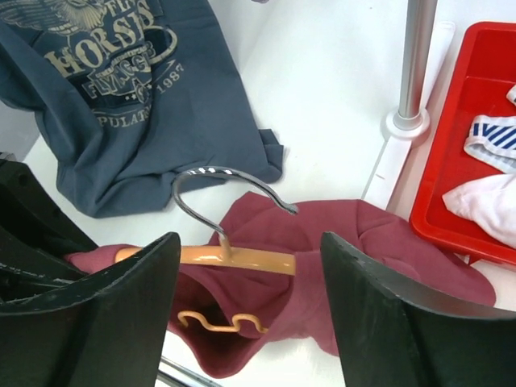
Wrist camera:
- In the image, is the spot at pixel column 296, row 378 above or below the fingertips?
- below
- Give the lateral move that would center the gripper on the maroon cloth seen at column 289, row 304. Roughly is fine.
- 1 inch right
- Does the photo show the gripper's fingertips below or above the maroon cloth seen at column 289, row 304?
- above
